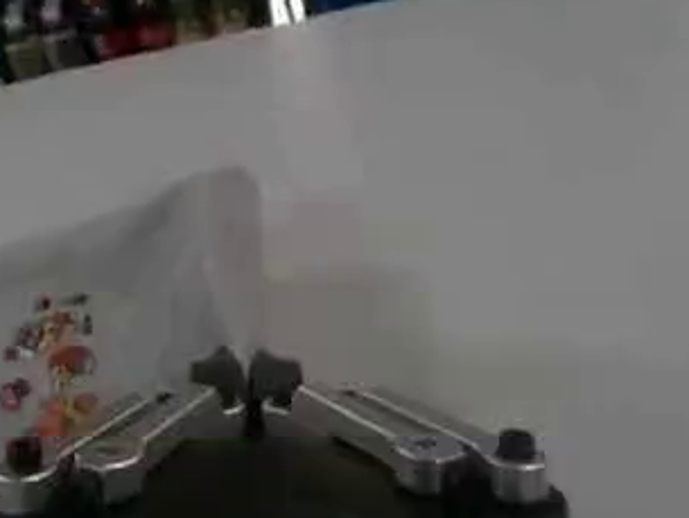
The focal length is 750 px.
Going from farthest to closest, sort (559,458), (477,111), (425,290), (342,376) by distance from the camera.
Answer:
(477,111) > (425,290) > (342,376) > (559,458)

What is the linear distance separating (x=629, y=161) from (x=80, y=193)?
25.7cm

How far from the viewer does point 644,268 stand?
11.48 inches

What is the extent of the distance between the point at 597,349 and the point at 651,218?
0.243ft

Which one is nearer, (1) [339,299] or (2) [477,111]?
(1) [339,299]

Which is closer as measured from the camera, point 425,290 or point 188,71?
point 425,290

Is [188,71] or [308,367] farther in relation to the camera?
[188,71]

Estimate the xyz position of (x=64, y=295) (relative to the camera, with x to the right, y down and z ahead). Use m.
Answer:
(-0.112, 0.015, 0.288)

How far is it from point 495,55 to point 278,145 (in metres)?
0.135

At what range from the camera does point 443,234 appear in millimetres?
315

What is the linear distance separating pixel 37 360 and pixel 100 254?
0.171ft

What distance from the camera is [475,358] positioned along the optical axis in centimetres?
26.6

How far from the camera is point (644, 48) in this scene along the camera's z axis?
1.344 ft

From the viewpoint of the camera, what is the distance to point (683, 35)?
0.415 metres

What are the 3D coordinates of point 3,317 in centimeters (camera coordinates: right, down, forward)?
(-13.6, 2.4, 28.3)

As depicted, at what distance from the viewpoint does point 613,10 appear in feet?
1.466

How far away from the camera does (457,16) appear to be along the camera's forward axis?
46.4 centimetres

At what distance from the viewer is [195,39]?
47.69 inches

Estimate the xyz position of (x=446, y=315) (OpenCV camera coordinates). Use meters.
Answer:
(0.035, 0.020, 0.282)

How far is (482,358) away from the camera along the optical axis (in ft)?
0.873

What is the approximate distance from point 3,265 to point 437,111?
223mm

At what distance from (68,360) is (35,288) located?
44mm

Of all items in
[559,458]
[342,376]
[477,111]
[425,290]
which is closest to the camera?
[559,458]
